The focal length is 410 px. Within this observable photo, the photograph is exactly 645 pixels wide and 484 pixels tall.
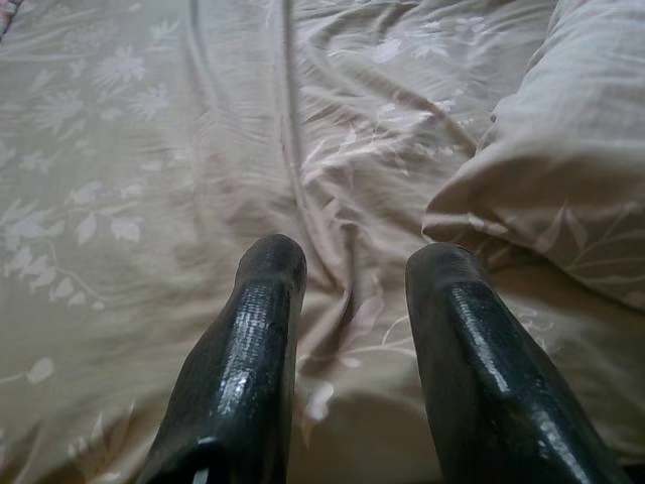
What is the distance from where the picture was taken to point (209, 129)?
44.3 centimetres

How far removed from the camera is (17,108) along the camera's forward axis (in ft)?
1.635

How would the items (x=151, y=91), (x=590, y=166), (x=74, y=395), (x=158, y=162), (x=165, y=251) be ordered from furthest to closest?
(x=151, y=91) > (x=158, y=162) > (x=165, y=251) > (x=74, y=395) > (x=590, y=166)

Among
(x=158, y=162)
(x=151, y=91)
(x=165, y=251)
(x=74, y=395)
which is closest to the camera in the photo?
(x=74, y=395)

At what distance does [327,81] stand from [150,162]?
0.727 feet

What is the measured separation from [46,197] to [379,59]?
40.5 centimetres

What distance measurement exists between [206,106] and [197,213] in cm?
15.9

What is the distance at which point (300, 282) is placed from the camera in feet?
0.294

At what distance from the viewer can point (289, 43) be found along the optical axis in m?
0.512

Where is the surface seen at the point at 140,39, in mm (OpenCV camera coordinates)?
(-261, -285, 556)

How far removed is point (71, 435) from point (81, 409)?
1.7 centimetres

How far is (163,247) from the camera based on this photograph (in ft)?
1.186

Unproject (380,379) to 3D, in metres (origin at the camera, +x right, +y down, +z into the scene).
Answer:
(0.040, 0.099, 0.283)

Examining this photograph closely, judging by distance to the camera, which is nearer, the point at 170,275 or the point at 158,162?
the point at 170,275

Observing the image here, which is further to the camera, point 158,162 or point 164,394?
point 158,162

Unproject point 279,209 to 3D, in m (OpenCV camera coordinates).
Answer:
(-0.042, -0.030, 0.368)

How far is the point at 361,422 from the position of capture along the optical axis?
0.915 feet

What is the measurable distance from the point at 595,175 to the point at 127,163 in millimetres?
429

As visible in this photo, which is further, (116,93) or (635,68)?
(116,93)

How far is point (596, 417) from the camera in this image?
280 millimetres

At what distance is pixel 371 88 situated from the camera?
45.0 cm

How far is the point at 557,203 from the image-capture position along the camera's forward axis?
0.889 feet

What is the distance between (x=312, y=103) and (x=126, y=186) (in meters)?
0.220
